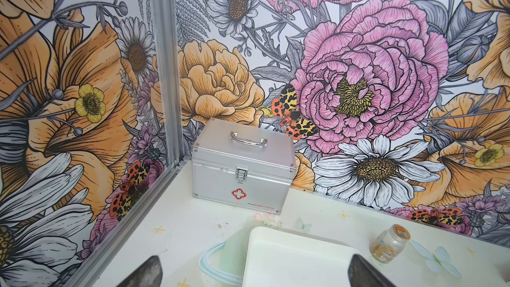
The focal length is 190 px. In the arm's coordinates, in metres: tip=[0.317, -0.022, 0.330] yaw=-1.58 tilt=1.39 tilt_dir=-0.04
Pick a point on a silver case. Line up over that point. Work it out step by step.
Silver case: at (222, 156)
Spot straight below the gripper: below the picture
Gap right in the picture: about -0.054 m
Gap up in the picture: about 0.318 m
Picture right, in the arm's axes = (cos(yaw), sin(yaw)) = (cos(-1.58), sin(-1.58)) = (-0.009, -1.000)
Picture up, in the arm's axes = (-sin(yaw), cos(yaw)) = (1.000, -0.009)
Move = gap right * picture right + gap up * picture up = -0.054 * (-0.009, -1.000) + 0.318 * (1.000, -0.009) = (0.318, 0.051) m
New position = tip + move = (0.317, -0.022) + (0.318, 0.051) = (0.635, 0.029) m
Distance to move = sqrt(0.318^2 + 0.051^2) = 0.322 m
Lined up before moving (within 0.02 m)? 0.322 >= 0.02, so no
